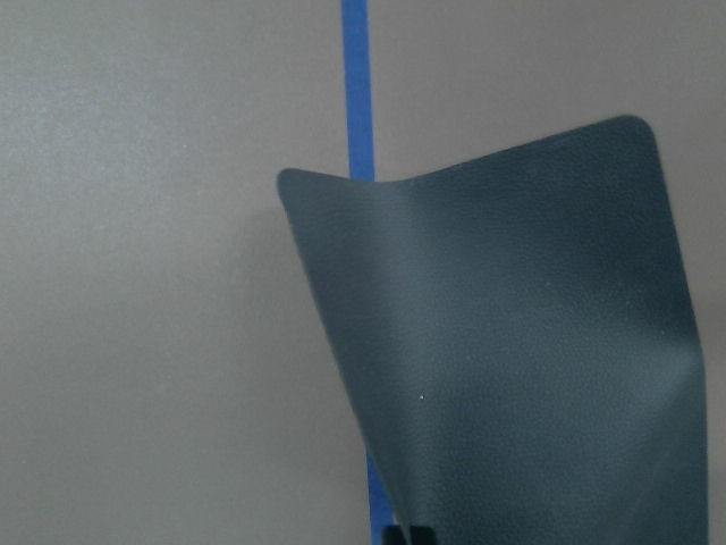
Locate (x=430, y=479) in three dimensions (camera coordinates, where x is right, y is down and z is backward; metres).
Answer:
(0.025, 0.078, -0.194)

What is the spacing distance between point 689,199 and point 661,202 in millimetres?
10

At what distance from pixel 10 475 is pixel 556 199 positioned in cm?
25.2

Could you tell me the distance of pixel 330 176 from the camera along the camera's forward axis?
0.677 feet

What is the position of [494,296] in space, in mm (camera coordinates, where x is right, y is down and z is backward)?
(51, 10, -204)

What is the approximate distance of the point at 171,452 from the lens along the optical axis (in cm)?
21.9

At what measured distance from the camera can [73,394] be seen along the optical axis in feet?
0.716

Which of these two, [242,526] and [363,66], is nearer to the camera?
[363,66]

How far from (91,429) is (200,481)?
5.0cm

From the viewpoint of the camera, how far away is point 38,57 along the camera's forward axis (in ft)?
0.681

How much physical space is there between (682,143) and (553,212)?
2.16 inches

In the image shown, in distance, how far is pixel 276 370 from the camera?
21.7cm

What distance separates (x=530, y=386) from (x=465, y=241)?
6.2cm

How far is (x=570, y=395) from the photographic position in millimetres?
203

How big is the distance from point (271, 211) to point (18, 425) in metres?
0.140

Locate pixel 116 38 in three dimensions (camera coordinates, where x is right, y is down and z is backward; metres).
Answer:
(-0.097, -0.091, -0.205)

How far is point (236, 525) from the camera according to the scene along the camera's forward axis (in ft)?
0.729

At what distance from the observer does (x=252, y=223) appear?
0.210 m

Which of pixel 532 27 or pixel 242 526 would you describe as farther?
pixel 242 526

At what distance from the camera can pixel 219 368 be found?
8.54 inches
